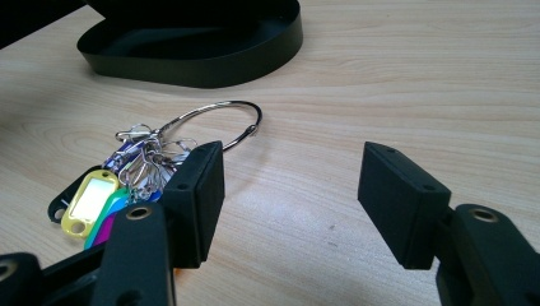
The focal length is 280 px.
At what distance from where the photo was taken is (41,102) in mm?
314

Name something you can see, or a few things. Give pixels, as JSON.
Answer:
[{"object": "ring", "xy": [223, 124]}]

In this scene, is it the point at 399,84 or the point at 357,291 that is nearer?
the point at 357,291

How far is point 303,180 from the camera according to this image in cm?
16.8

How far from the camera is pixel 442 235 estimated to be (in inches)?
2.75

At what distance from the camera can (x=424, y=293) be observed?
0.116 meters

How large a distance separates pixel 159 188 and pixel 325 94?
141 millimetres

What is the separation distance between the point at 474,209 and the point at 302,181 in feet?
0.346

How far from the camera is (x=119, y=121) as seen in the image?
10.03 inches

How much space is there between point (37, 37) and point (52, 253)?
0.498 metres

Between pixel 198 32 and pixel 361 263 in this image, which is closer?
pixel 361 263

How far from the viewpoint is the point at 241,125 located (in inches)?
8.48

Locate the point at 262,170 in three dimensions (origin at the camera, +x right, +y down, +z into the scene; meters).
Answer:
(-0.004, 0.011, 0.181)

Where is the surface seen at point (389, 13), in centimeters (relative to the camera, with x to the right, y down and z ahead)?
(12.9, -15.0, 29.7)

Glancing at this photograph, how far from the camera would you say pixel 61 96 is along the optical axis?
1.030 ft

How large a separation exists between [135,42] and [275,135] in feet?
0.985

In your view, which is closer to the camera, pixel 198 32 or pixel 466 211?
pixel 466 211

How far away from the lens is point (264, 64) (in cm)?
25.0
